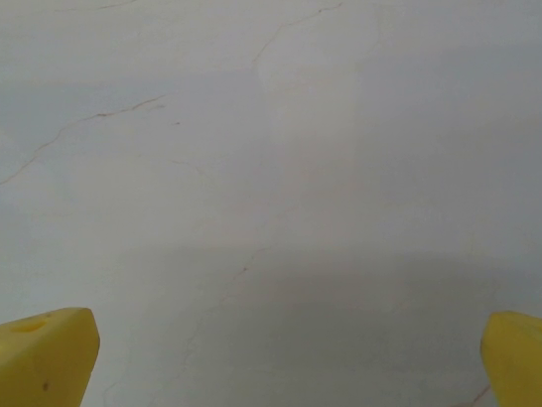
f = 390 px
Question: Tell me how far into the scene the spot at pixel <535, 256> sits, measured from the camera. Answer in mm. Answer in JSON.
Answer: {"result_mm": 165}

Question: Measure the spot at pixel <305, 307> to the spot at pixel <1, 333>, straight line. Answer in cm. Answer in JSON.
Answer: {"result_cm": 11.3}

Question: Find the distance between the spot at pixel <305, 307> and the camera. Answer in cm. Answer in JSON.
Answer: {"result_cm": 16.8}

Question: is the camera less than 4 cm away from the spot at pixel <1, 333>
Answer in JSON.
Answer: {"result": false}

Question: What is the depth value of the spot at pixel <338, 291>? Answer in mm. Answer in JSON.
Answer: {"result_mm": 170}

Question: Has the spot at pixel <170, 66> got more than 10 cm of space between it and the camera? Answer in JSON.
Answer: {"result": true}

